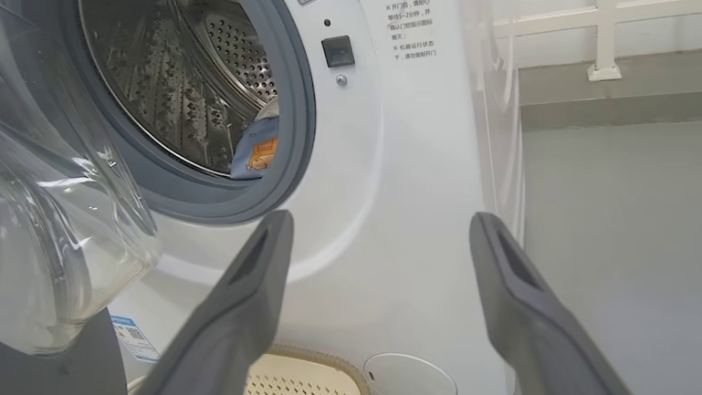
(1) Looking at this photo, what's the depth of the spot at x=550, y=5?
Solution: 43.3 inches
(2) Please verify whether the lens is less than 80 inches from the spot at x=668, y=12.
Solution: Yes
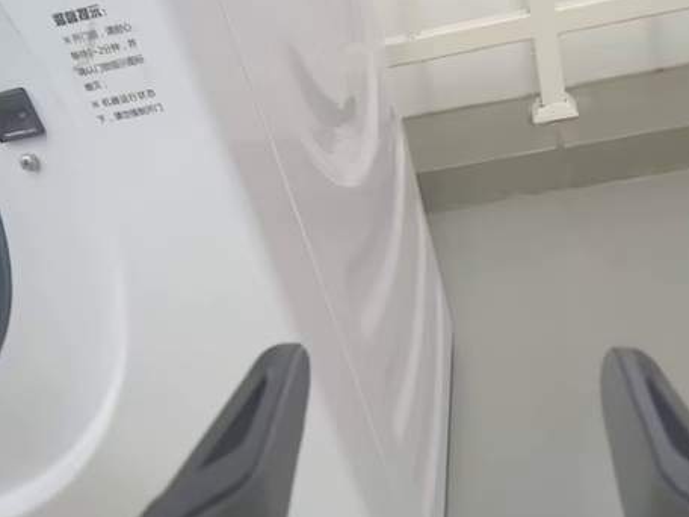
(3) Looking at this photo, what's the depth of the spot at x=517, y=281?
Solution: 38.0 inches
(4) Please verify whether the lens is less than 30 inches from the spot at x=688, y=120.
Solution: No
